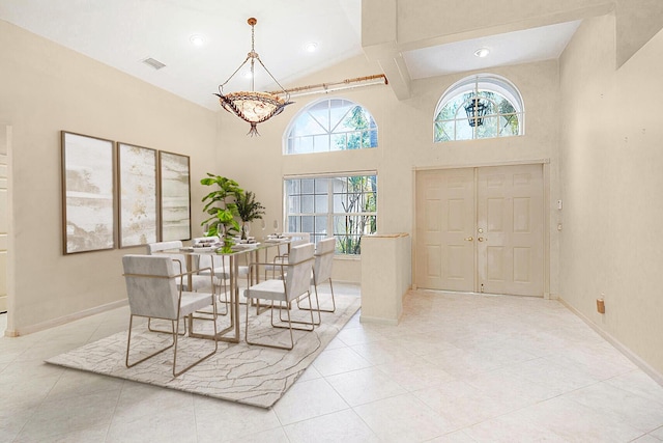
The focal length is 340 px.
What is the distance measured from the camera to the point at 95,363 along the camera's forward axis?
2.78 meters

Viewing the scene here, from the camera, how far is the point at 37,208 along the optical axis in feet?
11.9

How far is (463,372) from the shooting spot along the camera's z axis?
2611mm

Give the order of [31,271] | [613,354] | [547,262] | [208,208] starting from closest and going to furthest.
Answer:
[613,354] < [31,271] < [547,262] < [208,208]

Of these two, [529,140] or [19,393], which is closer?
[19,393]

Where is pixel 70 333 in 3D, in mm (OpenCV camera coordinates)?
(-2690, 1155, 3549)

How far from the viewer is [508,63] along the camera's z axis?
482 centimetres

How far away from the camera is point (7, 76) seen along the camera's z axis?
3.39 meters

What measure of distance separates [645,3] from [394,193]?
10.9ft

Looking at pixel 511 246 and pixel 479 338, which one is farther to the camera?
pixel 511 246

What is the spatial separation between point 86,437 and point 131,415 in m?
0.24

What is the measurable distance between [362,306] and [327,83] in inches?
149

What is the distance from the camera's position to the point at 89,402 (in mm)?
2248

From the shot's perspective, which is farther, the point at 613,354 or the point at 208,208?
the point at 208,208

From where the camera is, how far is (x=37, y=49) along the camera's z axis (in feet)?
11.9

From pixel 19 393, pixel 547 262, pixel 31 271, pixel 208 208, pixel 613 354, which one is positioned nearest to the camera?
pixel 19 393

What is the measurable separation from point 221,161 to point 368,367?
4986mm

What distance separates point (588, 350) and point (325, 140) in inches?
181

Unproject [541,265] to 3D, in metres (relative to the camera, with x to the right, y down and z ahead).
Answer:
(2.94, 0.61, 4.81)

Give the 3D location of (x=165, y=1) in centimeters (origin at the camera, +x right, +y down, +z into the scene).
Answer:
(-181, -239, 374)

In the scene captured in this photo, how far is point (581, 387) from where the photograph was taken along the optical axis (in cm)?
238

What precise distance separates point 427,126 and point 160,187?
4134mm

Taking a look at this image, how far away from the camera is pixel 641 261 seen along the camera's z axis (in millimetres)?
2609
